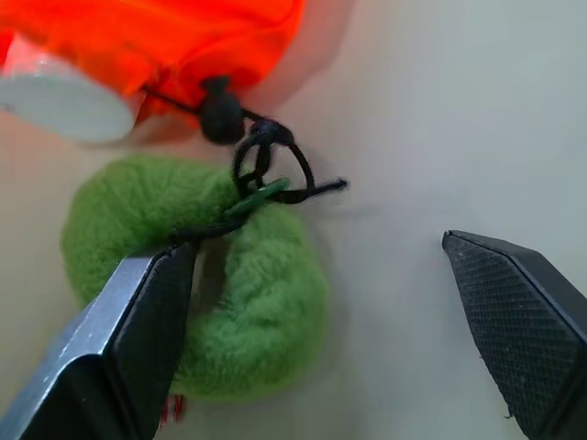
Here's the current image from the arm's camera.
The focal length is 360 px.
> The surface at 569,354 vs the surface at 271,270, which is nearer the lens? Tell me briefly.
Pretty sure it's the surface at 569,354.
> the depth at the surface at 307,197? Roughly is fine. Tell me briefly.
The camera is 11cm from the surface at 307,197.
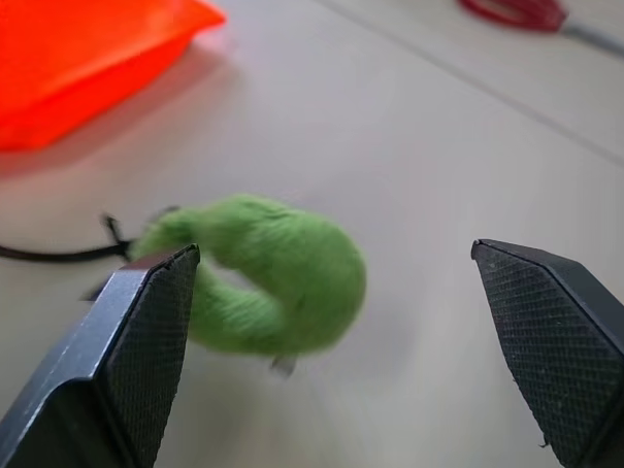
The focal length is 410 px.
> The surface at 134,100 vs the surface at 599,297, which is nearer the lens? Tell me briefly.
Pretty sure it's the surface at 599,297.
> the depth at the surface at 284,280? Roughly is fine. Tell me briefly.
The camera is 10cm from the surface at 284,280.
